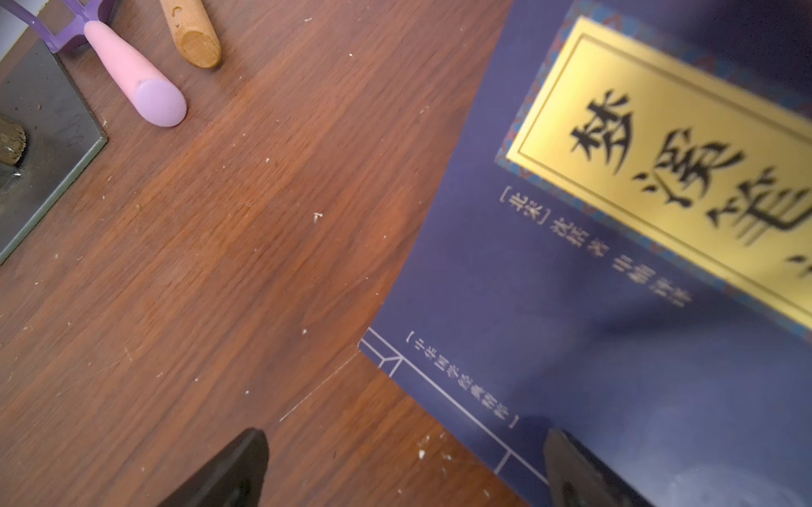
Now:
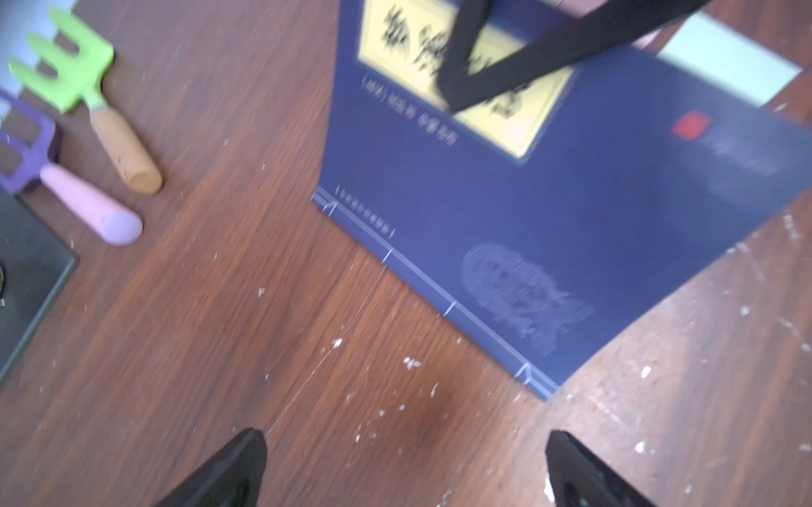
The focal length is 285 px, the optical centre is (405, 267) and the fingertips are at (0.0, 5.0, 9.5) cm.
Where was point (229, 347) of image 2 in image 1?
[261, 281]
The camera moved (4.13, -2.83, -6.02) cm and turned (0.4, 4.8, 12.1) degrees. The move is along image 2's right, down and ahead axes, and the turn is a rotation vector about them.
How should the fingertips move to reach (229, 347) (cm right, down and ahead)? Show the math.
Same point in image 1: (261, 281)
Lens distortion: small, but non-square pixels can throw off triangulation
Depth by eye: about 19.8 cm
Right of the camera: about -12.3 cm
Down from the camera: about 5.2 cm
From the fingertips = (right, down, depth) - fingertips = (-12.3, 5.2, 19.8) - (0.0, 5.0, 9.5) = (-12.3, 0.2, 10.3) cm
Would the fingertips close on that exact spot? no
